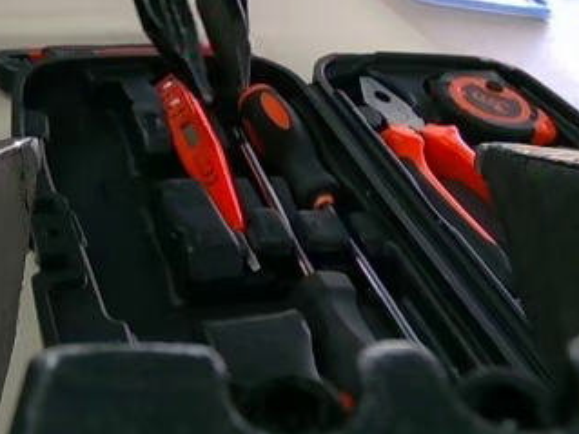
I'm trying to figure out if point (111, 400) or point (200, 298) is closer to the camera. Which? Answer: Point (111, 400).
Along the viewing direction, how far away is point (131, 195)? (in mm) Answer: 281 millimeters.
How far from the camera would you say point (287, 244) is? (in mm) Answer: 262 millimeters.
Tell me how far into the scene point (93, 242) sits, measured from the camera. (in mm) Answer: 258 millimeters.
What distance is point (452, 295) from the camera at? (in mm) Answer: 261 millimeters.
distance camera point (309, 224)
(in mm) Answer: 274 millimeters.
What's the distance between point (93, 242) and point (200, 298)? (in mm) Answer: 45 millimeters.
